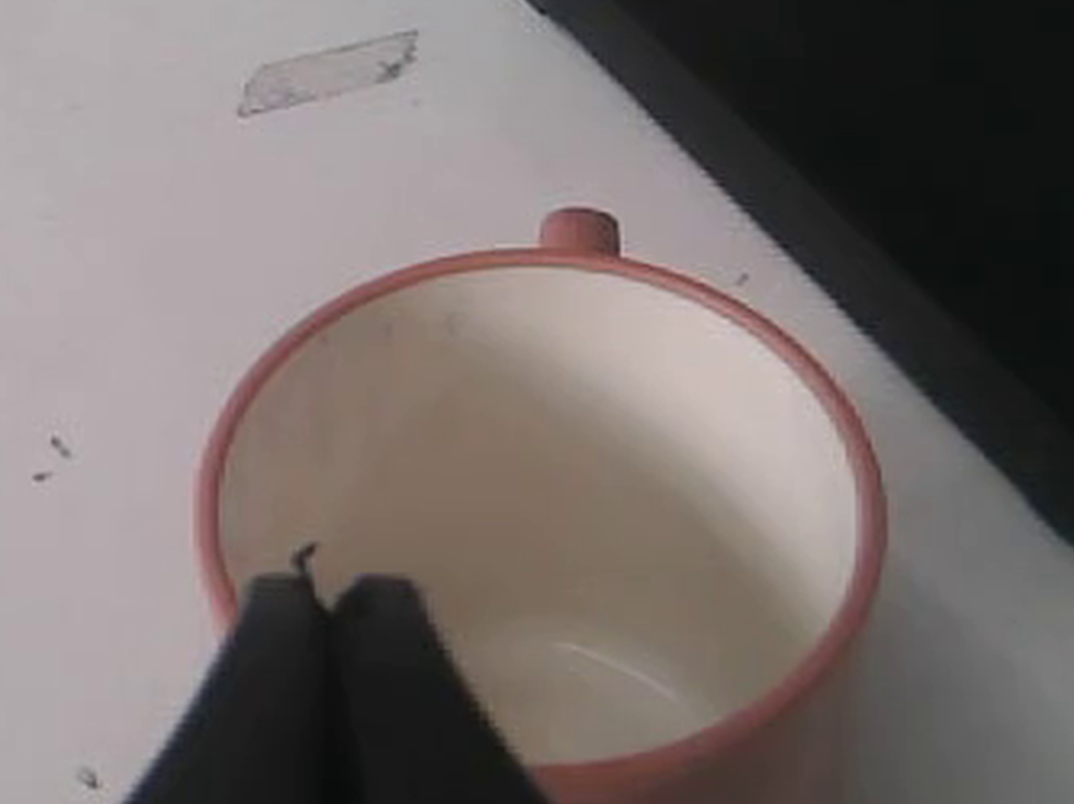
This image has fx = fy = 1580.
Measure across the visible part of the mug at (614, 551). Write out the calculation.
Physical span ≈ 8.1 cm
Edges: (293, 329), (840, 708)
Span in the image = √((840 - 293)² + (708 - 329)²) = 665 px
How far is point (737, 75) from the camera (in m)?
0.362
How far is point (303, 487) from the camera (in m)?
0.218
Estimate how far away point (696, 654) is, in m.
0.249
